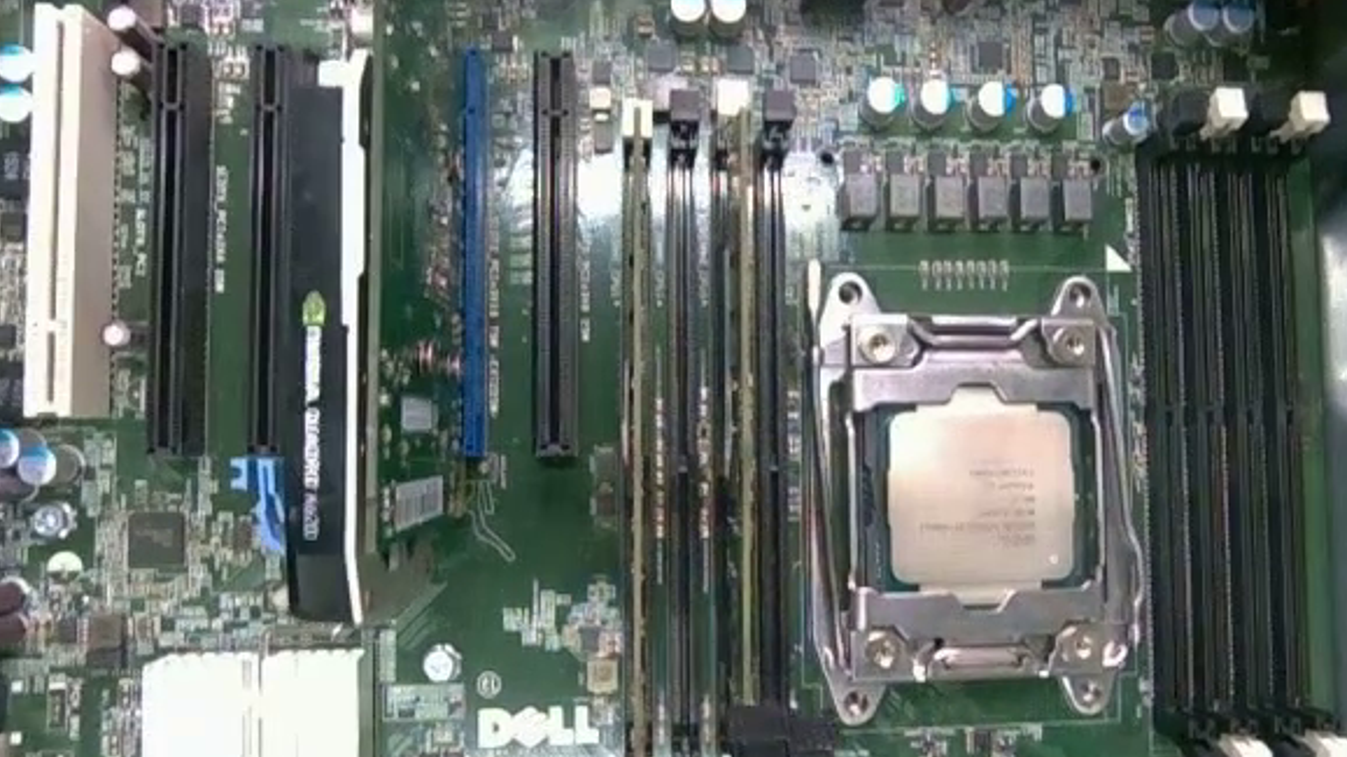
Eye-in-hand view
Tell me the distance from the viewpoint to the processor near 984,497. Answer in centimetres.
about 20.9 centimetres

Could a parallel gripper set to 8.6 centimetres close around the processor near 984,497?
yes

